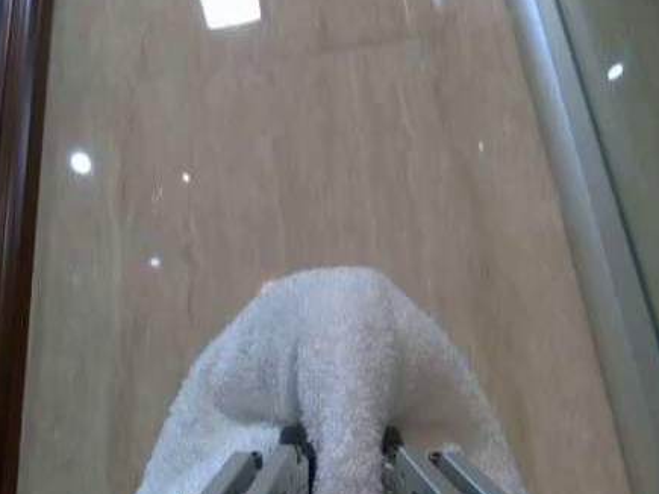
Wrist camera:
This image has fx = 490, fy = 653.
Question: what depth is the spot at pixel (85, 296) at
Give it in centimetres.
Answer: 47.1

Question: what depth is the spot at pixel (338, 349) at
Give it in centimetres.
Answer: 20.0

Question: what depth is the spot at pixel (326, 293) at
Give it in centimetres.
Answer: 21.9

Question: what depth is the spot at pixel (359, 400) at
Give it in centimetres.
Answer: 18.7

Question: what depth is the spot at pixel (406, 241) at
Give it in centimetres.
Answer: 47.8

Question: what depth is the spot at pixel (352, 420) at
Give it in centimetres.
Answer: 18.1

